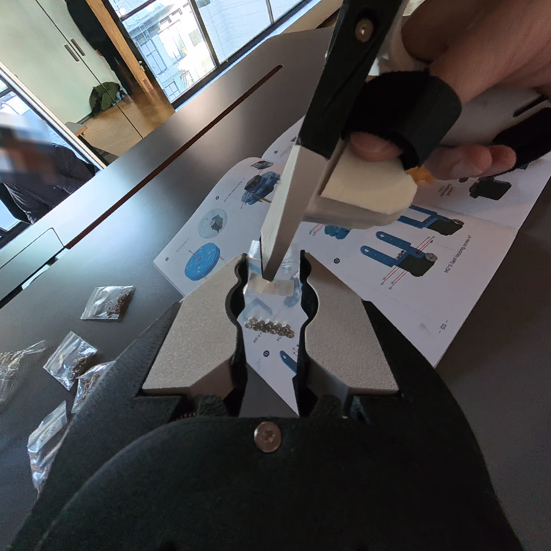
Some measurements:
Where along the depth axis is the spot at pixel (203, 97), counting from the camera (mm)? approximately 533 mm
Checking: how far is the spot at pixel (103, 138) from my camera right now (mm)? approximately 2892 mm
The spot at pixel (495, 409) from the spot at pixel (233, 353), distance (mm)? approximately 158 mm
